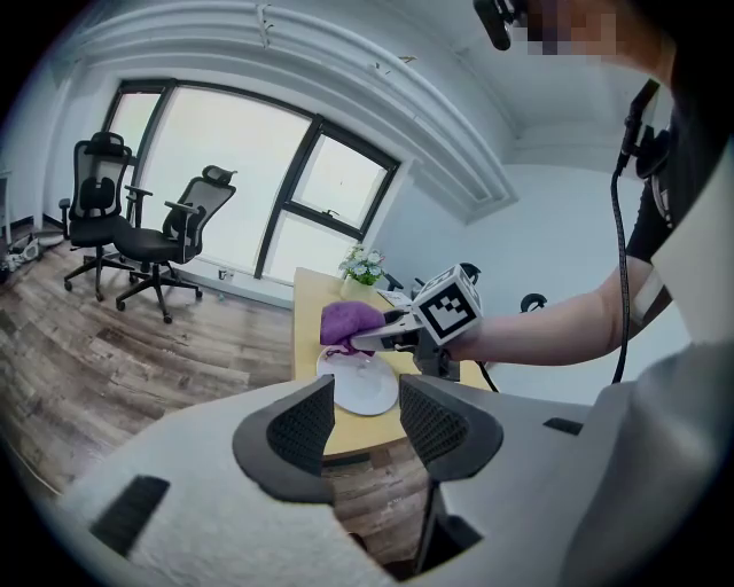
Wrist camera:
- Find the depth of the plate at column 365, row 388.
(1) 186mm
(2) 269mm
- 2
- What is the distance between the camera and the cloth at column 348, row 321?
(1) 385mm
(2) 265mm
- 2
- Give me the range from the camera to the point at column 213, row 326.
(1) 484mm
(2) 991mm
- 2
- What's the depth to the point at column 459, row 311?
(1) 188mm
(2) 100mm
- 1
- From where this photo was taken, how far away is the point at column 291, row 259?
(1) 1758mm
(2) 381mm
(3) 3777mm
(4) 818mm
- 1
